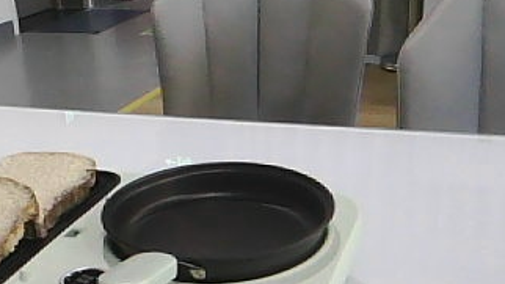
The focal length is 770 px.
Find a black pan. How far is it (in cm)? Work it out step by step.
Location: (236, 220)
Endpoints: (102, 222), (328, 222)
Span in the image = 328 - 102 = 226 px
Real span ~ 15.6 cm
Depth = focal length * real span / span in the image = 770 * 15.6 / 226 = 53.2 cm
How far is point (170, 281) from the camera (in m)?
0.438
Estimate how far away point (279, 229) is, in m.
0.552
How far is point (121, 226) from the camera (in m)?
0.560
